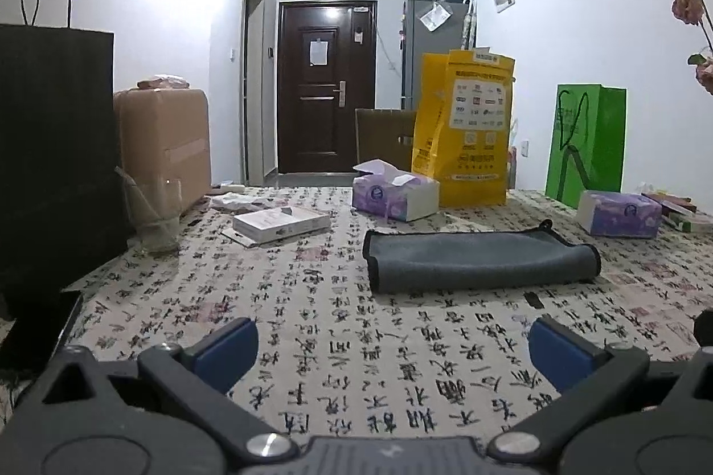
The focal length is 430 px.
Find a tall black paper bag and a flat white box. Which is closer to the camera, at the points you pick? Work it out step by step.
Tall black paper bag: at (32, 156), depth ~ 34.7 cm
Flat white box: at (279, 224), depth ~ 63.2 cm
Comparison: 34.7 < 63.2
Answer: tall black paper bag
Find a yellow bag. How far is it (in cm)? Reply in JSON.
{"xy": [462, 127], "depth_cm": 78.5}
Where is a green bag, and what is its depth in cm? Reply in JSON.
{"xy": [587, 145], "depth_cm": 82.1}
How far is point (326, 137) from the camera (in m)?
4.992
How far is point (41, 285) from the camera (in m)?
0.367
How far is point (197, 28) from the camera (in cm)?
263.6
